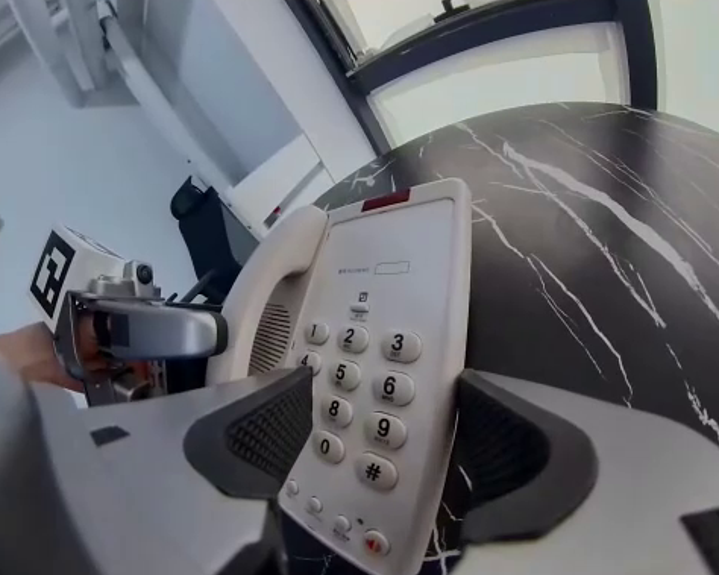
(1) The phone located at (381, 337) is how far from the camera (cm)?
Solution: It's about 11.0 centimeters away.
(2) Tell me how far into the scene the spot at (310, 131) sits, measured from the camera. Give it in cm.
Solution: Estimated at 65.4 centimeters.
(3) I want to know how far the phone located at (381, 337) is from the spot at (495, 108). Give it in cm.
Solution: About 83.1 centimeters.
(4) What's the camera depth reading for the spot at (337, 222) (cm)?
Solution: It's 16.9 centimeters away.
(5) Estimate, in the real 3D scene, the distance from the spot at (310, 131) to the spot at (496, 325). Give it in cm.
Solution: Approximately 79.4 centimeters.
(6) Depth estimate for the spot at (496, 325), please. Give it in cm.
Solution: Around 12.8 centimeters.
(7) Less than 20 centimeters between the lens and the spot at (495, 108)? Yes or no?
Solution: no
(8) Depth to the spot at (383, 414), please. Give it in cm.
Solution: About 9.4 centimeters.
